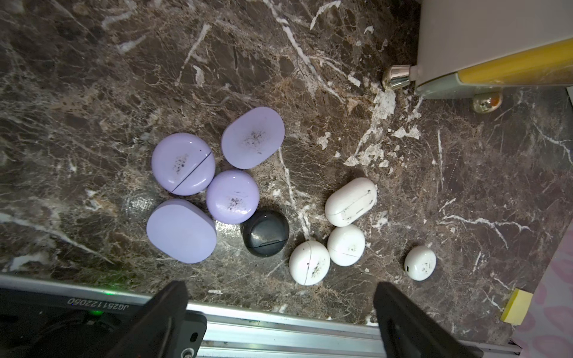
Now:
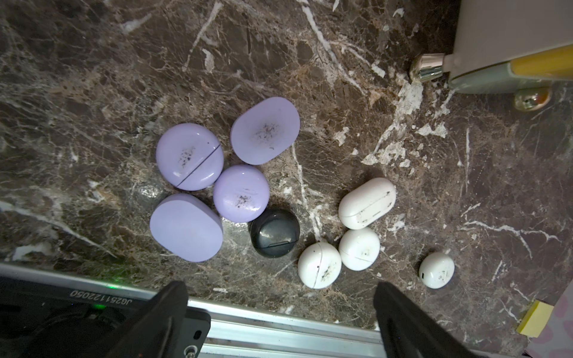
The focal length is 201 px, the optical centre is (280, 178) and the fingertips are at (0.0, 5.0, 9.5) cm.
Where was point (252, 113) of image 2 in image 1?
[241, 122]
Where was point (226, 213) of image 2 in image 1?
[219, 215]
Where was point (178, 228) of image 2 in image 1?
[173, 231]
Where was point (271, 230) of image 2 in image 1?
[262, 230]
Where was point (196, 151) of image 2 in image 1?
[189, 158]
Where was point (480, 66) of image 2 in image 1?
[436, 75]
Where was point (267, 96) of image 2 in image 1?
[254, 106]
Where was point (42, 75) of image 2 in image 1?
[43, 92]
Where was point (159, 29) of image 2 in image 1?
[153, 49]
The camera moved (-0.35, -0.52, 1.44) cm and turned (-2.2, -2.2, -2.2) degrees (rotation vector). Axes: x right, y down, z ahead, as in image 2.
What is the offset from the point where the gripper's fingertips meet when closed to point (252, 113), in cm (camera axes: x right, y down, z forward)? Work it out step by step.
Same point in image 1: (241, 122)
Lens distortion: small
Corrected for the turn = (241, 122) rotated by (2.2, 2.2, 2.2) degrees = (251, 113)
Disparity in x = 251 − 252 = -1 px, too small to triangulate
Estimated depth ≈ 15.2 cm
Right of the camera ≈ -2.1 cm
Down from the camera ≈ -4.6 cm
Offset = (right, down, depth) − fingertips = (-2.1, -4.6, 15.2) − (0.0, 5.0, 9.5) = (-2.1, -9.6, 5.7) cm
Between the fingers? no
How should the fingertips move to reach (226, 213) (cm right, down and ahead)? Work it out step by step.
Same point in image 1: (219, 215)
Lens distortion: small
Corrected for the turn = (219, 215) rotated by (2.2, 2.2, 2.2) degrees = (226, 205)
Disparity in y = 205 − 213 = -8 px, too small to triangulate
Estimated depth ≈ 17.0 cm
Right of the camera ≈ -4.5 cm
Down from the camera ≈ 2.8 cm
Offset = (right, down, depth) − fingertips = (-4.5, 2.8, 17.0) − (0.0, 5.0, 9.5) = (-4.5, -2.2, 7.5) cm
Between the fingers? no
